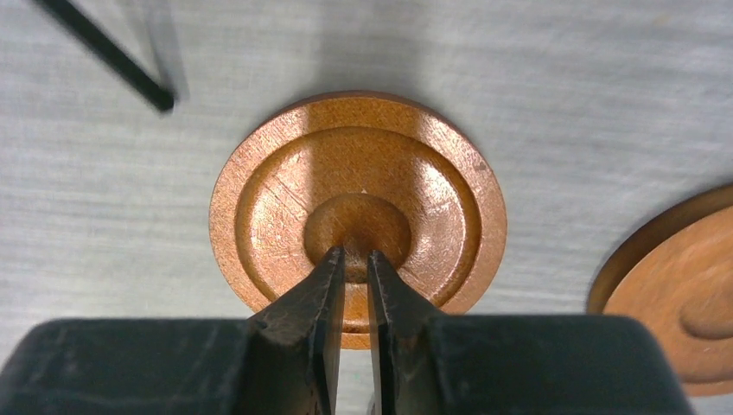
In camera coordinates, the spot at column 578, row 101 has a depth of 12 centimetres.
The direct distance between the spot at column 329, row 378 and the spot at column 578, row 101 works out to 12 centimetres.
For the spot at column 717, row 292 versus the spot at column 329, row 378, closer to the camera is the spot at column 329, row 378.
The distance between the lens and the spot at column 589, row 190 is 14 centimetres.
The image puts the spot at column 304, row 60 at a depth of 12 centimetres.
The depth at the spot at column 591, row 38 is 11 centimetres.
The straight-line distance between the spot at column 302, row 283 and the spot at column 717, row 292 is 17 centimetres.
